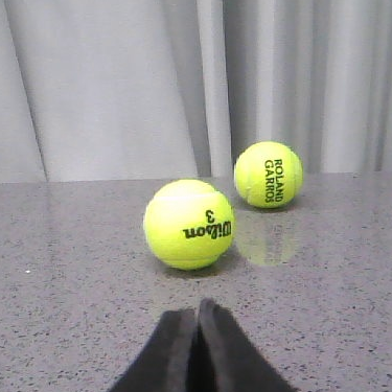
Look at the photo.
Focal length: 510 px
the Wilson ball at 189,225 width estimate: 6.5 cm.
